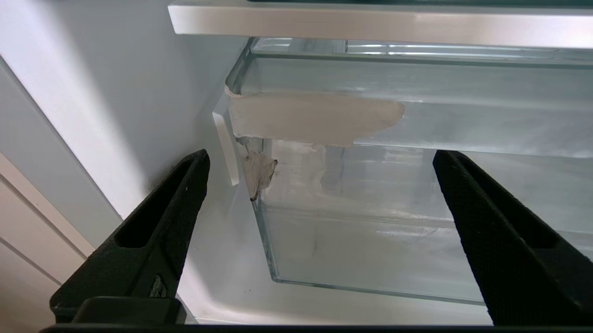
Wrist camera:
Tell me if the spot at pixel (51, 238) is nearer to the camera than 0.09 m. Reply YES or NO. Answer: NO
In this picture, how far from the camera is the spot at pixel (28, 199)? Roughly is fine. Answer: About 0.17 m
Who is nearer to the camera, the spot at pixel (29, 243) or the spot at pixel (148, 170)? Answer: The spot at pixel (148, 170)
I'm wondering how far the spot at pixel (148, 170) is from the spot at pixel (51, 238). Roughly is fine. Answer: About 0.15 m
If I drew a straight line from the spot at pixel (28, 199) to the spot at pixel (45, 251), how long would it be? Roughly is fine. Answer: About 0.06 m
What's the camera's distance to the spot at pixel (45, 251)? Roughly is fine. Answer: About 0.21 m
